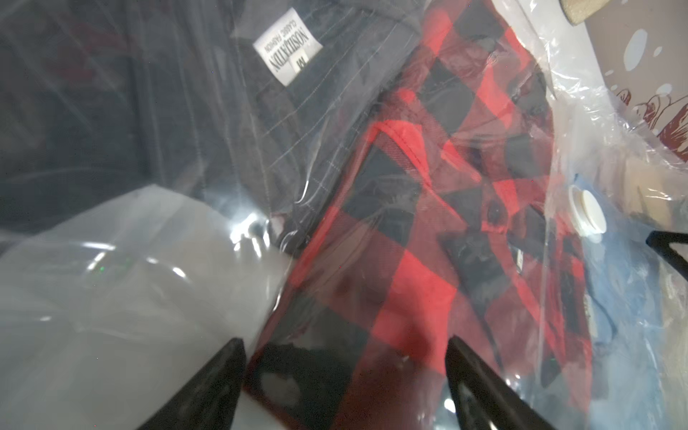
Depth to the spot at pixel (393, 309), please.
A. 4 inches
B. 9 inches
A

Depth to the spot at pixel (593, 269), please.
A. 18 inches
B. 8 inches
C. 86 inches
D. 39 inches
B

Depth to the spot at pixel (412, 335), please.
A. 7 inches
B. 4 inches
B

Depth to the spot at pixel (87, 315), please.
A. 8 inches
B. 5 inches
C. 3 inches
C

Depth to the spot at pixel (200, 56), please.
A. 8 inches
B. 4 inches
B

Depth to the spot at pixel (346, 42), please.
A. 2 inches
B. 5 inches
C. 1 inch
B

How far does the camera sit from the spot at pixel (210, 201)?
A. 3 inches
B. 4 inches
B

Q: distance between the spot at pixel (593, 269) and the spot at pixel (412, 335)?
A. 20 inches
B. 13 inches
C. 8 inches
D. 31 inches
C

